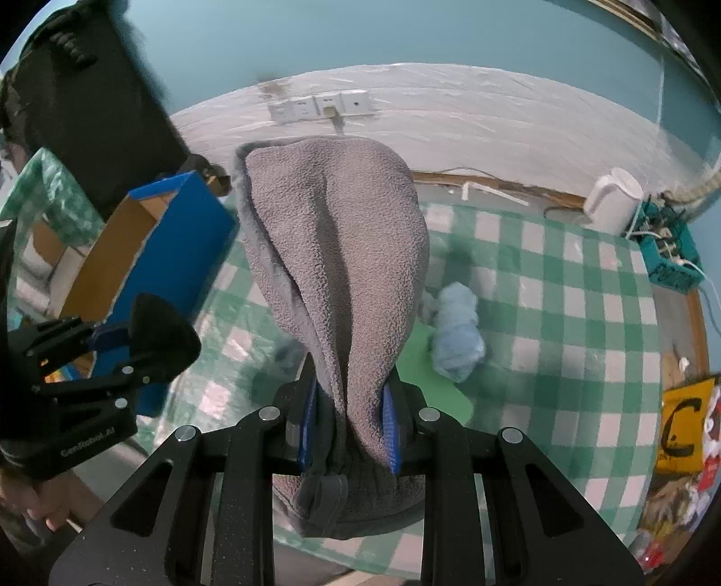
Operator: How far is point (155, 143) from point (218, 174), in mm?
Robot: 341
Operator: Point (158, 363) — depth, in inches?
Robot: 5.4
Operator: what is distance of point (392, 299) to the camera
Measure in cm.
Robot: 10.0
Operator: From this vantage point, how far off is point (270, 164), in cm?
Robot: 10.6
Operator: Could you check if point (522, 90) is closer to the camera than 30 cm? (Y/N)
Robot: N
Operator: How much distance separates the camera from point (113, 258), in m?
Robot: 0.360
